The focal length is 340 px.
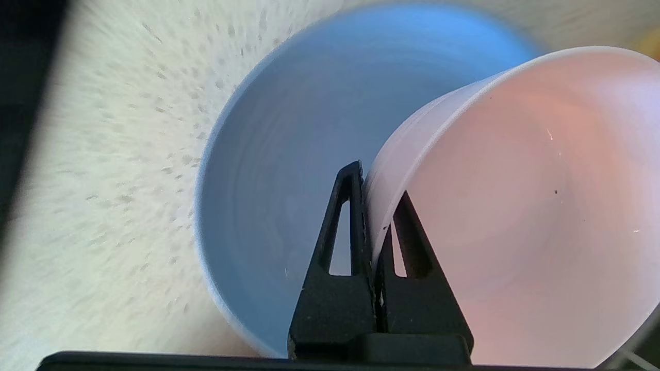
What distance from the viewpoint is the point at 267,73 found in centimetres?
15.4

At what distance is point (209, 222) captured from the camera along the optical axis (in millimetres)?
159

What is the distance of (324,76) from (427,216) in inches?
3.25

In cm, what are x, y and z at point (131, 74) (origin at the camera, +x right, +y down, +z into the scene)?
(-9.0, -5.1, 15.2)

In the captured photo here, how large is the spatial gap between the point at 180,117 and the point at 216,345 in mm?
122

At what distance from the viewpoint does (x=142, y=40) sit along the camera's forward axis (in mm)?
148

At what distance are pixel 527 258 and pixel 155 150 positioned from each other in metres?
0.190

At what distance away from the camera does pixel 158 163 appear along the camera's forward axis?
162 mm

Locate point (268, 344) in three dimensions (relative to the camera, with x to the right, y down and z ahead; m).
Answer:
(-0.032, 0.081, 0.171)

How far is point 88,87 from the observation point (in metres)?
0.151

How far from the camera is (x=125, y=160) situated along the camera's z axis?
0.522 ft

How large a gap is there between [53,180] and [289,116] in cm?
11.4

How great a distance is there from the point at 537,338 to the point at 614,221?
0.061 m

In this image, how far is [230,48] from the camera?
15.5cm

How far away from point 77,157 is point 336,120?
12.4 cm

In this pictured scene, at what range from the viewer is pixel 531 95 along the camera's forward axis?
0.441 ft

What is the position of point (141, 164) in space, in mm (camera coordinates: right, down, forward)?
(-91, -10, 161)

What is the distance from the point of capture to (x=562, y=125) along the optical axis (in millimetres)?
145
